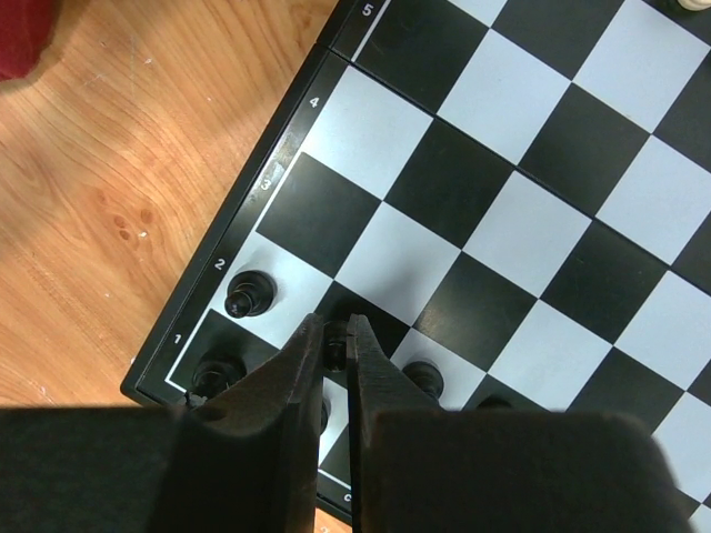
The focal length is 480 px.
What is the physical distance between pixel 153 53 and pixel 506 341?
0.533 ft

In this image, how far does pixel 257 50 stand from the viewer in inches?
6.71

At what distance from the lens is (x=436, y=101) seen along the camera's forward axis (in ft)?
0.510

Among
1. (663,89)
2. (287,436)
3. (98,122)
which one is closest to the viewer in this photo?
(287,436)

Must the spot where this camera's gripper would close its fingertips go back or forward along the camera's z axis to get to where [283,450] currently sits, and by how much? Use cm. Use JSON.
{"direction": "back", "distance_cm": 9.1}

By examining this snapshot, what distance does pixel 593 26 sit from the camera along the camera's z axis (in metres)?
0.150

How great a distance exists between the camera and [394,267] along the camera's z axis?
6.45 inches

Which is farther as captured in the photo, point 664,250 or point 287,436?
point 664,250

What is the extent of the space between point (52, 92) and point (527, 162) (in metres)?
0.172

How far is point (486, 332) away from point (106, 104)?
16.0cm

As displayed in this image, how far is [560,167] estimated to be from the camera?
157mm

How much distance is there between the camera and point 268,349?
0.170 m

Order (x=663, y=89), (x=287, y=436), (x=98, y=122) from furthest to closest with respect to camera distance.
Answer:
(x=98, y=122) > (x=663, y=89) > (x=287, y=436)

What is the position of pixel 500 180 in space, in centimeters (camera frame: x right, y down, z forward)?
(4.8, -2.9, 15.8)

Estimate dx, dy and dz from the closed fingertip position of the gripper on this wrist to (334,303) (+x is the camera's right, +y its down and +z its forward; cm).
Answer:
(-0.2, -0.6, 1.7)

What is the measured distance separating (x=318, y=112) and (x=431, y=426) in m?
0.140

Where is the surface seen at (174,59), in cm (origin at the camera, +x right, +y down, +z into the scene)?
(-6.5, -7.5, 17.2)

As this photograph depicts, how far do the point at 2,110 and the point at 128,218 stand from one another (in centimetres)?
6.0

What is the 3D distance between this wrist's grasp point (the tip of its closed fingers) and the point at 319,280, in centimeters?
2.3

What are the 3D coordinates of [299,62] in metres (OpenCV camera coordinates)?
(-0.020, -0.073, 0.171)

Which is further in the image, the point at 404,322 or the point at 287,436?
the point at 404,322

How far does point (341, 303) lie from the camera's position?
0.546 feet

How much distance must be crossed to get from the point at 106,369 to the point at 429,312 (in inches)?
5.12

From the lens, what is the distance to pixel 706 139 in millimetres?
154

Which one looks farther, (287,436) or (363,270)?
(363,270)

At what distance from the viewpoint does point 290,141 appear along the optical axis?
0.522 feet

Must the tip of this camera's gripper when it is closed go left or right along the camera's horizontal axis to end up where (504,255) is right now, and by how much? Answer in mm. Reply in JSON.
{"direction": "right", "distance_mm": 56}
